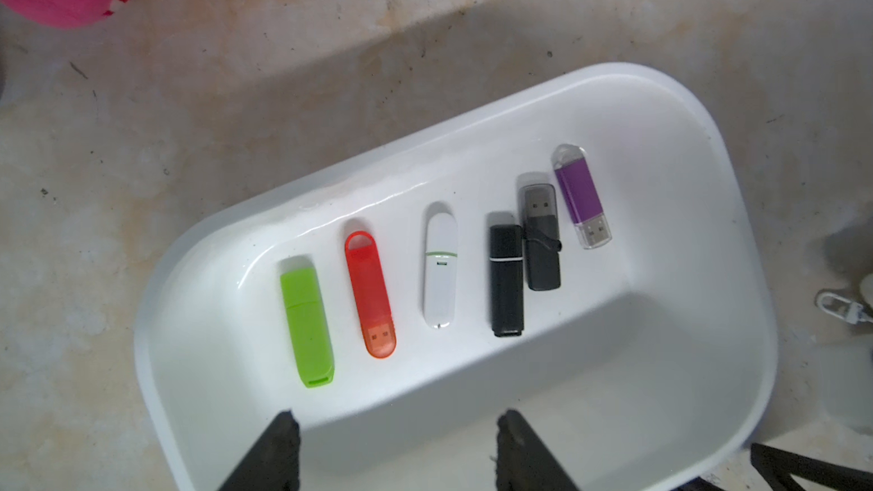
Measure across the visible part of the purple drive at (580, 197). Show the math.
Real size: about 5.6 cm
Opposite edges: (563, 145), (597, 246)
Size in pixels = sqrt((597 - 563)^2 + (246 - 145)^2) = 107 px
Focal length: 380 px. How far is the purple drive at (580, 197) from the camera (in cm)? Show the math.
Distance = focal length * real size / size in pixels = 380 * 5.6 / 107 = 19.9 cm
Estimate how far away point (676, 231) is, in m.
0.181
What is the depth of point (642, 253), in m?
0.212
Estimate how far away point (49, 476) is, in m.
0.198
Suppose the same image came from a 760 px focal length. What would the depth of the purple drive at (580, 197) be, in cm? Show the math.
Distance = focal length * real size / size in pixels = 760 * 5.6 / 107 = 39.8 cm
